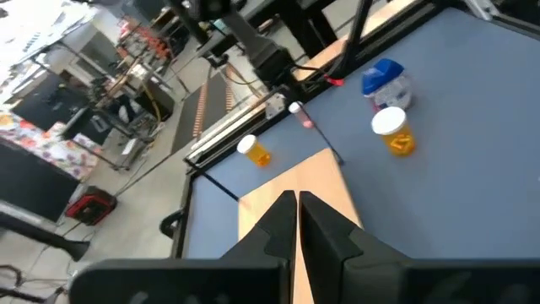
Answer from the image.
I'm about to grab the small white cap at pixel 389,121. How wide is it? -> 4.7 centimetres.
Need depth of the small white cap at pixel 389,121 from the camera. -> 39.1 centimetres.
